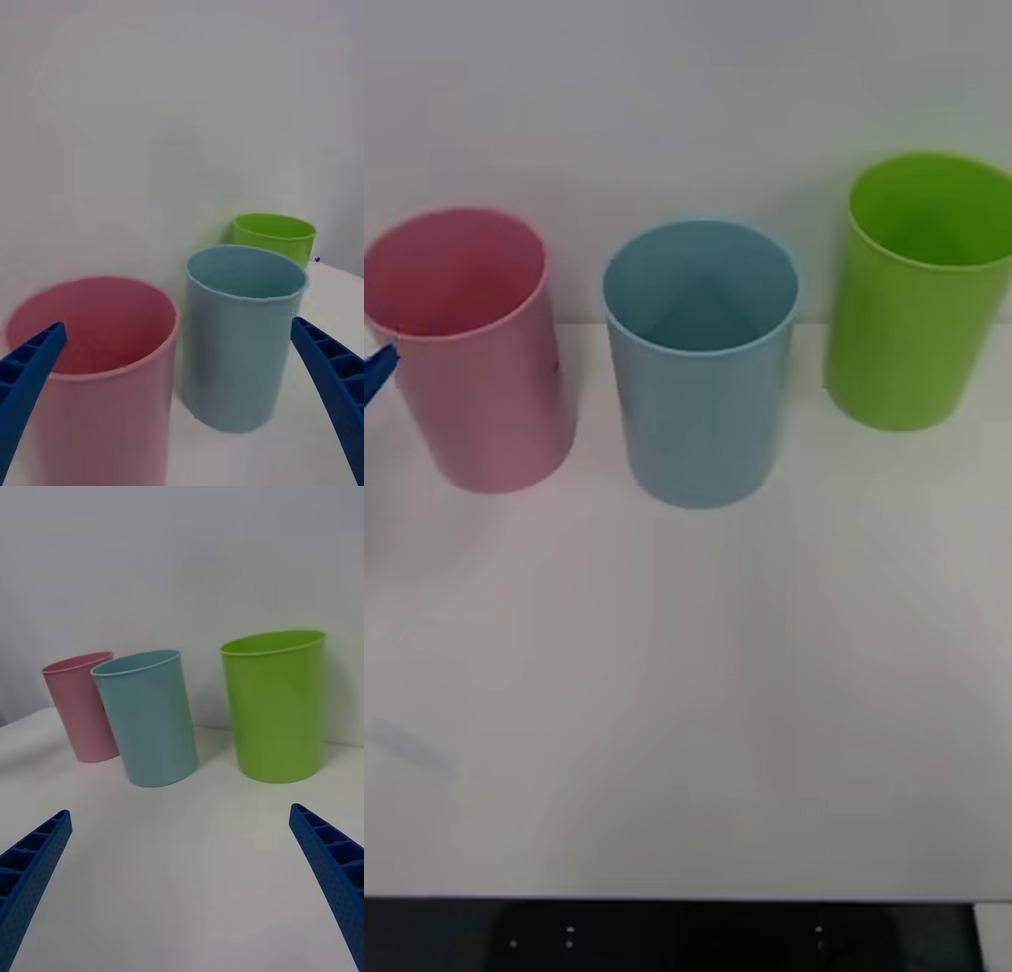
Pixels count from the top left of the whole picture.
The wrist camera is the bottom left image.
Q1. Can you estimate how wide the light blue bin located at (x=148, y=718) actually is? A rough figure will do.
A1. 141 millimetres

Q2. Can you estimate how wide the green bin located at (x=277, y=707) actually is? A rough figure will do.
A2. 133 millimetres

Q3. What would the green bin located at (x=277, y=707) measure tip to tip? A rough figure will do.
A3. 250 millimetres

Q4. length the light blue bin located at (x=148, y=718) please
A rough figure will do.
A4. 267 millimetres

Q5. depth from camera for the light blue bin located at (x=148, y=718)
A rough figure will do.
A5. 488 millimetres

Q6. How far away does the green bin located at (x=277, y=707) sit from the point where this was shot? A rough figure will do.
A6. 416 millimetres

